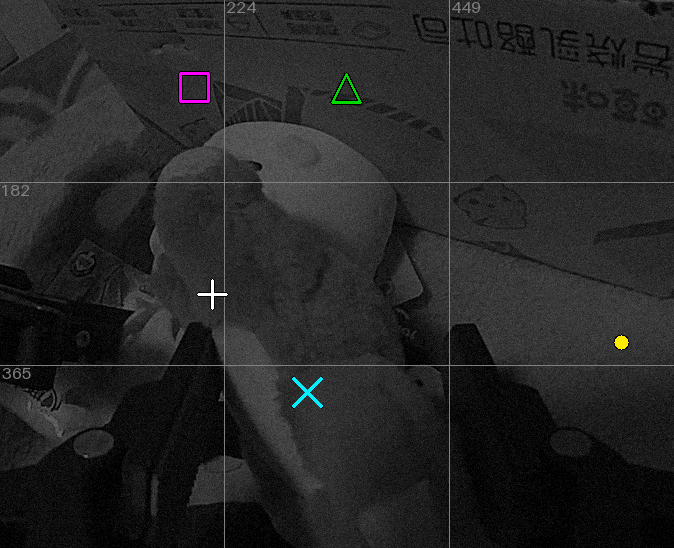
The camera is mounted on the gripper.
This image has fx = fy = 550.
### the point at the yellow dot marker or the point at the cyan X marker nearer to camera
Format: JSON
{"result": "point at the cyan X marker"}

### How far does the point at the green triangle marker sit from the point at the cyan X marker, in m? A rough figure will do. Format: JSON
{"result_m": 0.09}

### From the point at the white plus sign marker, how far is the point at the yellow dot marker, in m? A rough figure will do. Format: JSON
{"result_m": 0.12}

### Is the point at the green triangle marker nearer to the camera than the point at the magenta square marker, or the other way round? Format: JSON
{"result": "point at the green triangle marker"}

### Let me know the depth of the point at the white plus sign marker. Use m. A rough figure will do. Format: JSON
{"result_m": 0.11}

